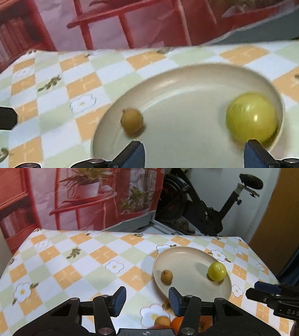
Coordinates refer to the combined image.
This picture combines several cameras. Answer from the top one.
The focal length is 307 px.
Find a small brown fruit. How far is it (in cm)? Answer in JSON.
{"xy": [132, 120], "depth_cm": 32.5}
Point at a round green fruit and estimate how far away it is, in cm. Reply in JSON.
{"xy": [251, 117], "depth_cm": 26.2}
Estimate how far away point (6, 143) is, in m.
0.374
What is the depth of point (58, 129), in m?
0.376
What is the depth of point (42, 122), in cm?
40.0
